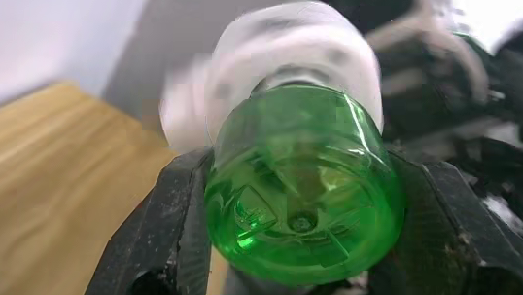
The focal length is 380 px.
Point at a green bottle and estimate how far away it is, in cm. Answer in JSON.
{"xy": [306, 202], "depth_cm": 8.1}
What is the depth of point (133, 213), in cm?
6.8
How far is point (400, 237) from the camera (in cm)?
8.4
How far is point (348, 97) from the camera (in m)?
0.099
